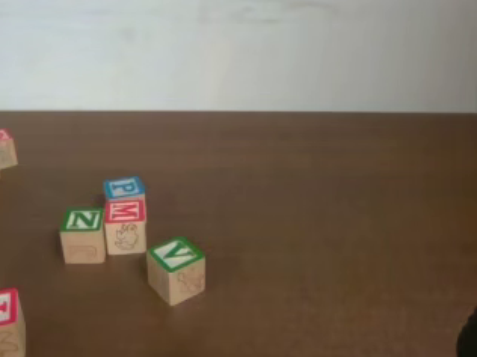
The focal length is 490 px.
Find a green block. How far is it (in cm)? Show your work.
Location: (85, 217)
Edge pixels: (64, 219), (103, 219)
Apparent size = 103 - 64 = 39 px
Actual size ≈ 3.0 cm
Depth = focal length · actual size / apparent size = 490 · 3.0 / 39 = 37.7 cm
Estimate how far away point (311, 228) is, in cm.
41.5
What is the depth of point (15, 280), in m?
0.36
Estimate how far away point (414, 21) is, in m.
0.58
